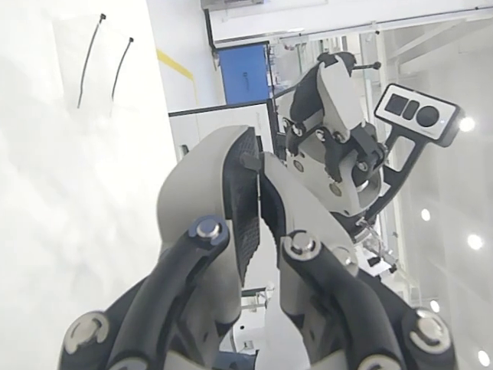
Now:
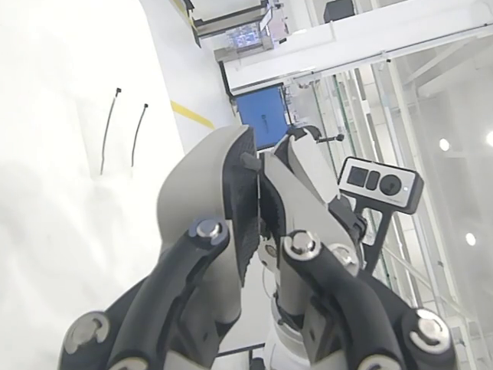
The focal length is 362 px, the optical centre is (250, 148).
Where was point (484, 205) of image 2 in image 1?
[441, 182]
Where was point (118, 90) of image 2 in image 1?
[102, 16]
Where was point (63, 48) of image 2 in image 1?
out of view
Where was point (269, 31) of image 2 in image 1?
out of view
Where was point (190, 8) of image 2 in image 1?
out of view
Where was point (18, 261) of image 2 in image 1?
out of view
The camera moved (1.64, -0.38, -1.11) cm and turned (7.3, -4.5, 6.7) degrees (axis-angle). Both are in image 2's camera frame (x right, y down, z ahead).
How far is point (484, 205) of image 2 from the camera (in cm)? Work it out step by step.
Same point in image 1: (441, 182)
Lens distortion: too large to triangulate
Estimated depth ≈ 368.0 cm
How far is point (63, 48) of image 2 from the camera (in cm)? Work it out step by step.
Same point in image 1: out of view, so can't triangulate
Estimated depth ≈ 40.2 cm
